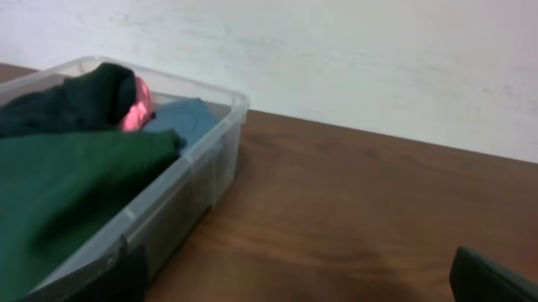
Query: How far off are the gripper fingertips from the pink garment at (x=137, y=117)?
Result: approximately 36.4 centimetres
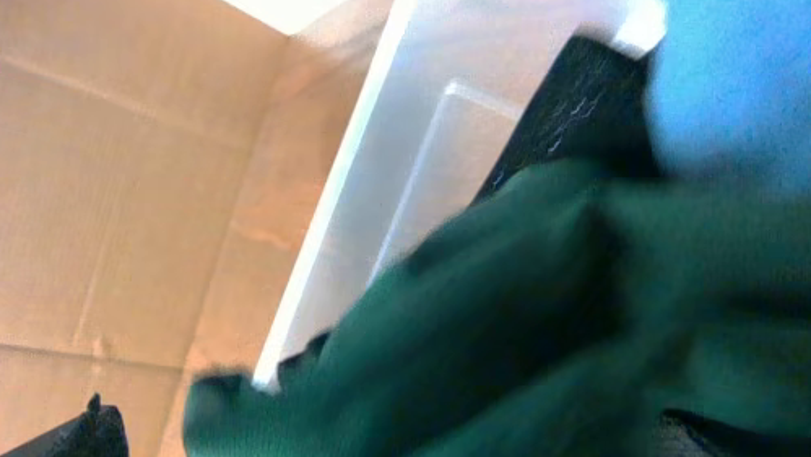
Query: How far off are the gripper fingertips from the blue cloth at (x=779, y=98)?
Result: approximately 11.8 centimetres
